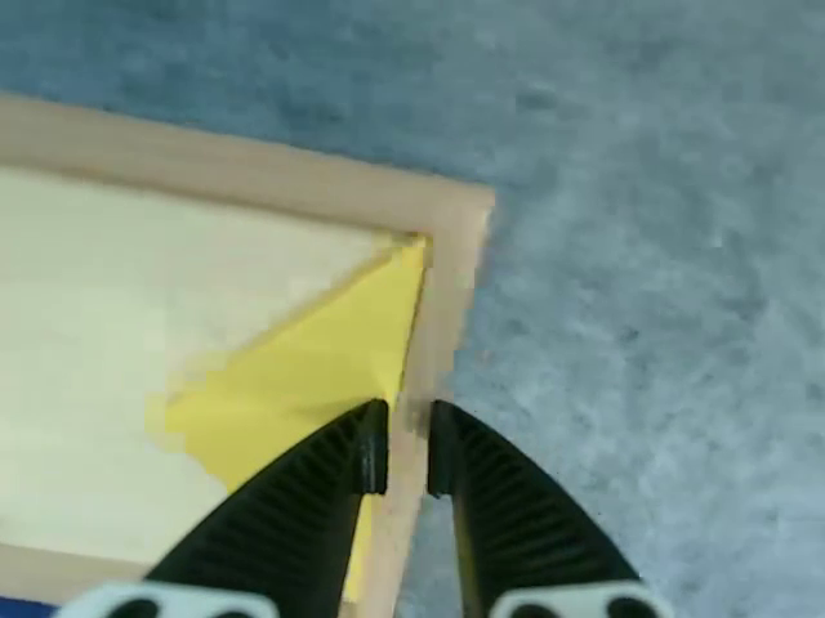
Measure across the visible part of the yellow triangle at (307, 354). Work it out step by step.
Real size ≈ 2.1 cm
Endpoints: (287, 323), (344, 409)
Apparent size = √((344 - 287)² + (409 - 323)²) = 103 px
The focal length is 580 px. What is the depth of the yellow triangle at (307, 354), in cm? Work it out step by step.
Depth = focal length × real size / apparent size = 580 × 2.1 / 103 = 11.8 cm
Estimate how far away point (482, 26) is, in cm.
9.4
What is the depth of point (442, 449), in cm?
10.9
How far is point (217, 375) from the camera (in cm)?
12.0
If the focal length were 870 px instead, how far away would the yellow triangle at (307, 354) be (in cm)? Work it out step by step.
Depth = focal length × real size / apparent size = 870 × 2.1 / 103 = 17.7 cm
